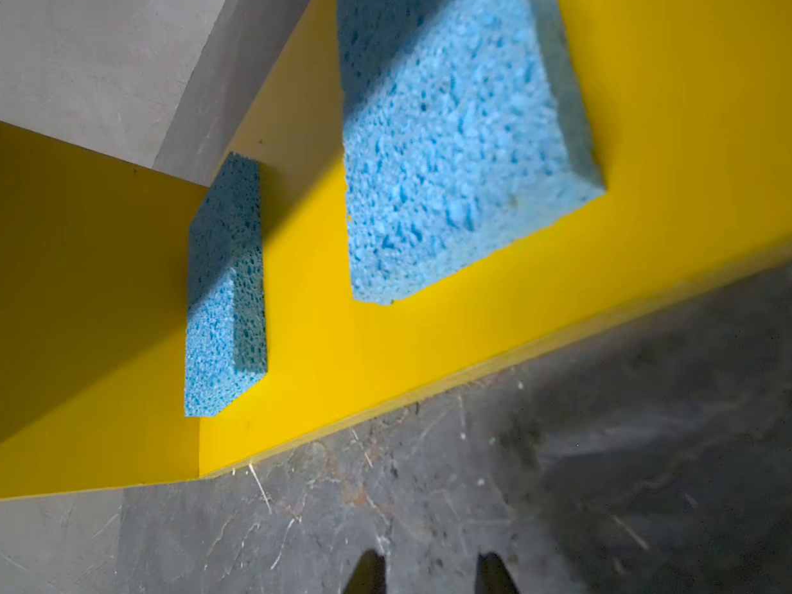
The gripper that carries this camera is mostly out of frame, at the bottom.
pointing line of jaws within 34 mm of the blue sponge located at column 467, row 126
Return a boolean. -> false
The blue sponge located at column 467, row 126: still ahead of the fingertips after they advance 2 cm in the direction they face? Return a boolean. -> true
